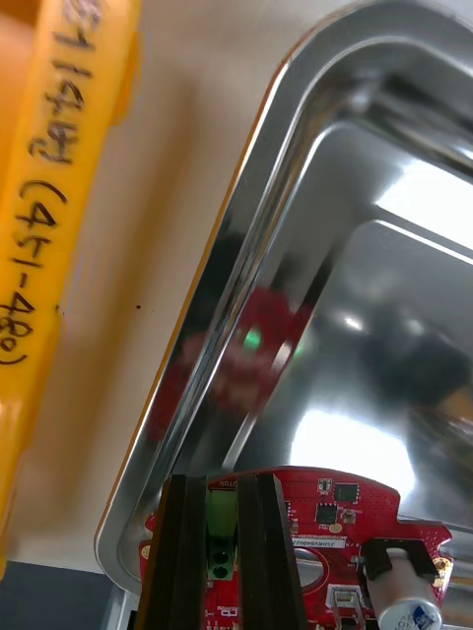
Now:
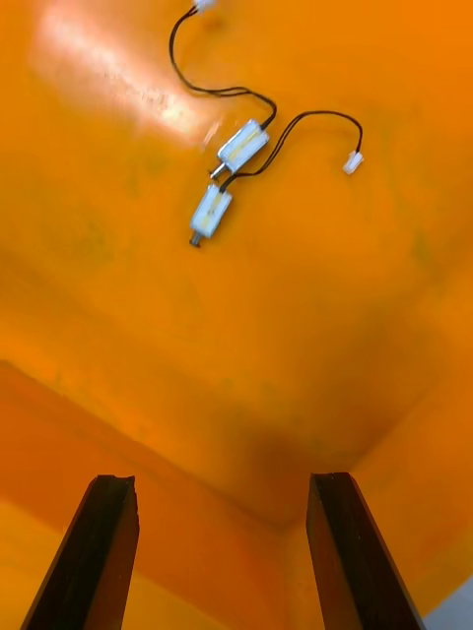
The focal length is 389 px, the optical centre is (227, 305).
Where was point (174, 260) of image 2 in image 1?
out of view
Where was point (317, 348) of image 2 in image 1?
out of view
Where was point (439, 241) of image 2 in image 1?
out of view
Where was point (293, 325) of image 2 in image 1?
out of view
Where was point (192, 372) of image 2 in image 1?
out of view
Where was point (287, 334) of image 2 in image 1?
out of view
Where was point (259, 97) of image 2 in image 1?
out of view
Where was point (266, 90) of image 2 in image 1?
out of view
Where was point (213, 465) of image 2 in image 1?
out of view
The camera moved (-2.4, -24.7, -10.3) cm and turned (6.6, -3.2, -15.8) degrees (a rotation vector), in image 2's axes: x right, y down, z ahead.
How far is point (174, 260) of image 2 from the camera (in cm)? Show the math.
In image 1: out of view, so can't triangulate
Depth by eye ≈ 18.5 cm
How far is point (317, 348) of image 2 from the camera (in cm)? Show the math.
In image 1: out of view, so can't triangulate
Depth by eye ≈ 19.5 cm
